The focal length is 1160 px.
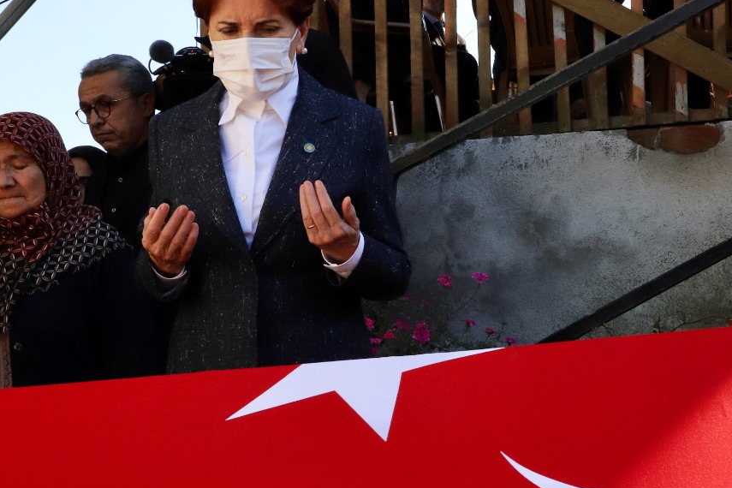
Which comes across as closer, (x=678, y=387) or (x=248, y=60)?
(x=678, y=387)

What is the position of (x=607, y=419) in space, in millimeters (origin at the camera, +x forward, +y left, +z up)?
(1322, -279, -203)

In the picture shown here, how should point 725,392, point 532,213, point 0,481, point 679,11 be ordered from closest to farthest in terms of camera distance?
point 725,392 → point 0,481 → point 679,11 → point 532,213

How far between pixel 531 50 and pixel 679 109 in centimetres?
87

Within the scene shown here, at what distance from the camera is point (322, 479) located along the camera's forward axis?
1.36m

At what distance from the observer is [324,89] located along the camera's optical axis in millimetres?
2369

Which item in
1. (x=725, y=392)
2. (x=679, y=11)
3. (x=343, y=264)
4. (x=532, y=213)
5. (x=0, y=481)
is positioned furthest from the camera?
(x=532, y=213)

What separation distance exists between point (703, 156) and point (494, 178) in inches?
34.2

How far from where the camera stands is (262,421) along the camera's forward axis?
1508mm

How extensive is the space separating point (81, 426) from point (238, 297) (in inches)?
25.1

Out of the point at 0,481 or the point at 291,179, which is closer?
the point at 0,481

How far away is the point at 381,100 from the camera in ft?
17.4

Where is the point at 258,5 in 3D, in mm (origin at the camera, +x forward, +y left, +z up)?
(2246, 202, 452)

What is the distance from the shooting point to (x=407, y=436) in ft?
4.58

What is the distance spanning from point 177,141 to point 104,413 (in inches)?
33.1

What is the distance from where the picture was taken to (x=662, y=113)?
5009 mm

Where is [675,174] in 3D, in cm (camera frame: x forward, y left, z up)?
(466, -127, 29)

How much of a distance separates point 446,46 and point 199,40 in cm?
135

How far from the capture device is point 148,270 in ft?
7.34

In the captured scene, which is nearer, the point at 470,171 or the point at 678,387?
the point at 678,387

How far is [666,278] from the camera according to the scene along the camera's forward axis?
3.62 metres

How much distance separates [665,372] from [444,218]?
141 inches

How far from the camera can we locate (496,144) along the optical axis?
4.90 meters
